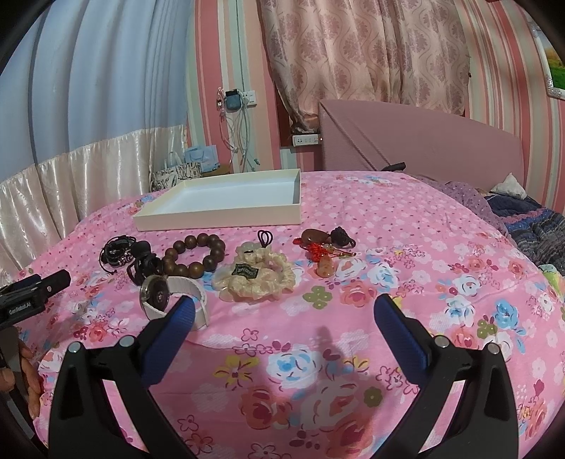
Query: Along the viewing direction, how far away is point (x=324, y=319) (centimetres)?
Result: Looking through the camera, point (x=324, y=319) is about 17.4 cm away.
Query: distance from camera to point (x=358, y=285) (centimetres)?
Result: In this image, the depth of point (x=358, y=285) is roughly 20.4 cm.
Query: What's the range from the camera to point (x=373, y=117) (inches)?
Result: From where the picture was taken, point (x=373, y=117) is about 39.9 in away.
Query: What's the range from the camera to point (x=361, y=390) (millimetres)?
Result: From the viewpoint of this photo, point (x=361, y=390) is 112 mm away.
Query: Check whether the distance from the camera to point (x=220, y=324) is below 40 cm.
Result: yes
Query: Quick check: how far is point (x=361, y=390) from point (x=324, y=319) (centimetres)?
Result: distance from point (x=361, y=390) to point (x=324, y=319) is roughly 7.3 cm
